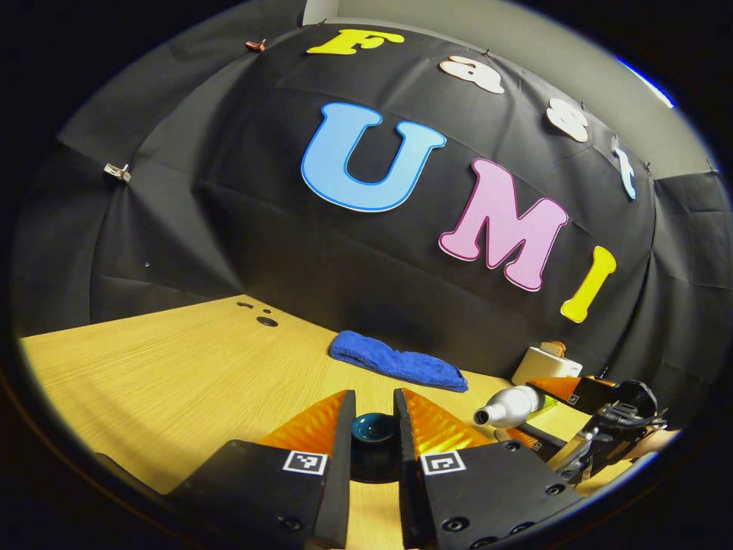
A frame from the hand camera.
which nearer point (240, 395) or the dark teal teacup lid @ (373, 428) = the dark teal teacup lid @ (373, 428)
the dark teal teacup lid @ (373, 428) → the small white box @ (544, 365) length = 78.4 cm
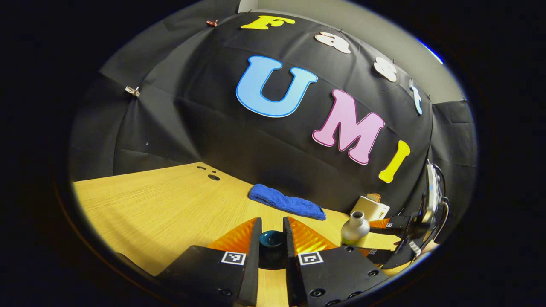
which nearer point (172, 149) or the small dark lid @ (271, 240) = the small dark lid @ (271, 240)
point (208, 137) → the small dark lid @ (271, 240) length = 66.5 cm
